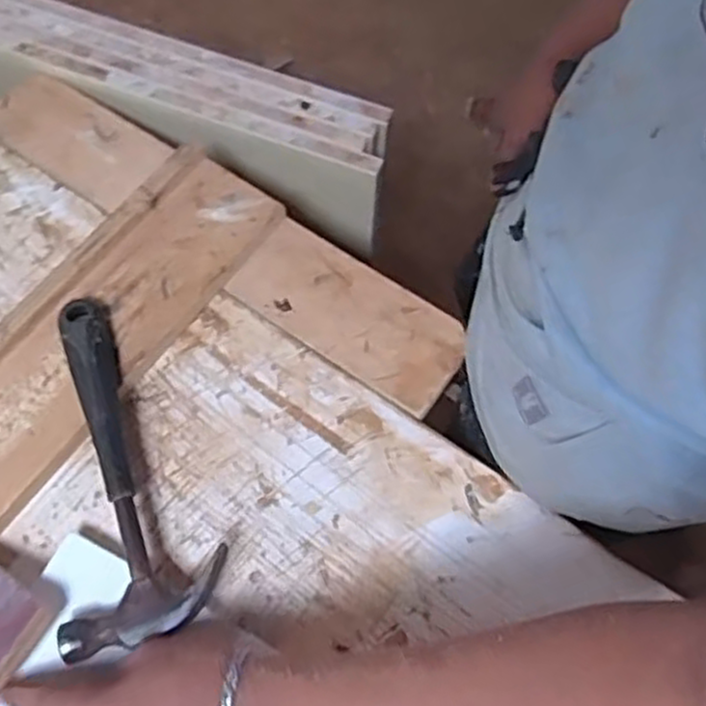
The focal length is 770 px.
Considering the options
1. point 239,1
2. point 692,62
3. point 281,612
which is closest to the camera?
point 692,62

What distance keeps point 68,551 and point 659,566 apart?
0.400 meters

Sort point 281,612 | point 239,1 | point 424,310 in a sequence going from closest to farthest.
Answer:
1. point 281,612
2. point 424,310
3. point 239,1

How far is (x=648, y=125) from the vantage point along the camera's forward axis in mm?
323

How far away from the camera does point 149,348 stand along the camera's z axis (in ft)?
1.938

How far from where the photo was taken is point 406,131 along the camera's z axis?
1995 mm

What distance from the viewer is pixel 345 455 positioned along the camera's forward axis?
578 millimetres

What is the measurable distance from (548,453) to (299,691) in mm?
211

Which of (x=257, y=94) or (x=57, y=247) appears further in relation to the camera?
(x=257, y=94)

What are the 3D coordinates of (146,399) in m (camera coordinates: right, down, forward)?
(-0.160, 0.036, 0.592)

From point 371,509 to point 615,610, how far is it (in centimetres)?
21.2

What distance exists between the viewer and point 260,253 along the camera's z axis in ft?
2.144

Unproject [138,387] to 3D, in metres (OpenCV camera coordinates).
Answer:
(-0.167, 0.027, 0.596)

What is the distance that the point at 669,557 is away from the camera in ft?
1.744

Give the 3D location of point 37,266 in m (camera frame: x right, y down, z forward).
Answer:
(-0.269, -0.073, 0.643)

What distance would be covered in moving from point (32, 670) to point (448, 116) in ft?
5.820

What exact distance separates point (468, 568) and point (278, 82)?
0.470m

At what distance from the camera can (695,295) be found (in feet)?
0.920

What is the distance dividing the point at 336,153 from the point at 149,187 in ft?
0.566

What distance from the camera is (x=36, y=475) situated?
1.794 ft

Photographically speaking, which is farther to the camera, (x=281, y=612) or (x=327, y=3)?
(x=327, y=3)

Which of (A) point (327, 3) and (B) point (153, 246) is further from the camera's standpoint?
(A) point (327, 3)

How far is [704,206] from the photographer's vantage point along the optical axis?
26.3 centimetres
